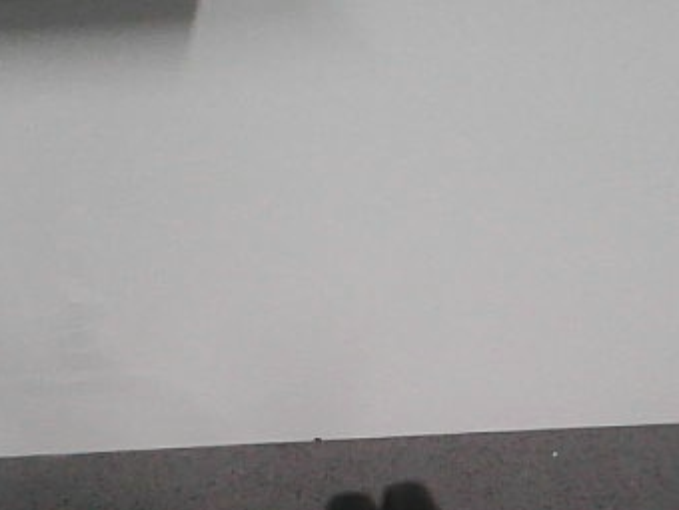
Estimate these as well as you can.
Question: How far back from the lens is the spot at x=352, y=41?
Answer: The spot at x=352, y=41 sits about 547 millimeters away.

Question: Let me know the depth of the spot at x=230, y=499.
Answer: I'd say 563 millimeters.

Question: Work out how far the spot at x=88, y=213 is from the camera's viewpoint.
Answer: I'd say 581 millimeters.

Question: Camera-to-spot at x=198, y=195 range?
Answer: That's 577 millimeters.

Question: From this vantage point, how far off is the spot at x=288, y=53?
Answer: It's 550 millimeters away.

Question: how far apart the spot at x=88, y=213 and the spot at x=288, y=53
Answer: About 150 millimeters.

